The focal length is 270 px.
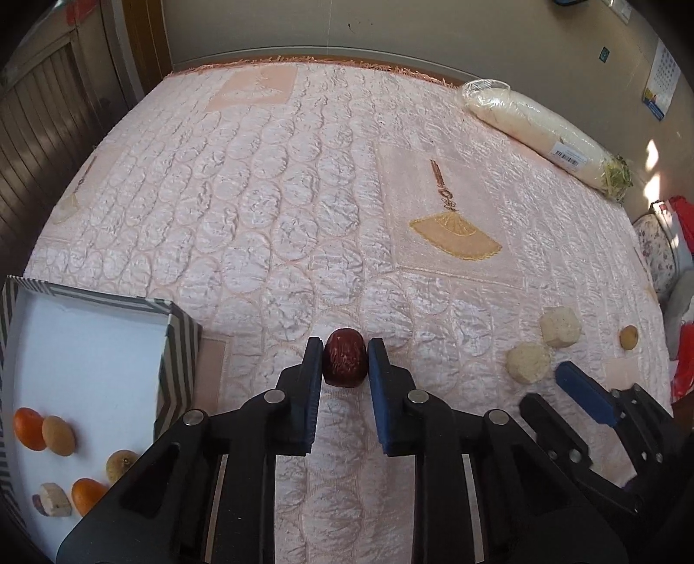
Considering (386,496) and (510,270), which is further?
(510,270)

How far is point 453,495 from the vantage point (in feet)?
0.14

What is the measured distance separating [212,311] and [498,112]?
0.36 meters

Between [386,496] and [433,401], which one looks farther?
[386,496]

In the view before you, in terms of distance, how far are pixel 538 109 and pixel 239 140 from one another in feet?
1.14

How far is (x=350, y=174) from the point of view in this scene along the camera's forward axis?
0.631 ft

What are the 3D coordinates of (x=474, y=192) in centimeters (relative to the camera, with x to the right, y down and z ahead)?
(11.4, -7.9, 20.2)

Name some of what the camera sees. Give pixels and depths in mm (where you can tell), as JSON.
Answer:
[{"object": "orange fruit", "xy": [28, 428]}, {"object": "fan motif", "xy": [456, 232], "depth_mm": 179}, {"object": "pink quilted bedspread", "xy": [278, 208], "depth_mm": 171}, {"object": "tan fruit", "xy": [59, 435]}, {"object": "red date", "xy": [345, 357], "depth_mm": 111}]

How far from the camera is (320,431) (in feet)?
0.38

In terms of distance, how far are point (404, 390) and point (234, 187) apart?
0.17 m

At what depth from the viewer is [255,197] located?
6.83 inches

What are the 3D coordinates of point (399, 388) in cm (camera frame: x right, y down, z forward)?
(1.9, 3.6, 8.4)

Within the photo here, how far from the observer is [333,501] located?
3.93 inches

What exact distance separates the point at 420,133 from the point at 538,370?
0.24 metres

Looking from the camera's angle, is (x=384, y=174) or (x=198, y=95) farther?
(x=198, y=95)

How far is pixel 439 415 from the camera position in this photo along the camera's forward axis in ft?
0.22

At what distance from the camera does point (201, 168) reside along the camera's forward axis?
0.604ft

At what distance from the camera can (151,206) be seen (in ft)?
0.54
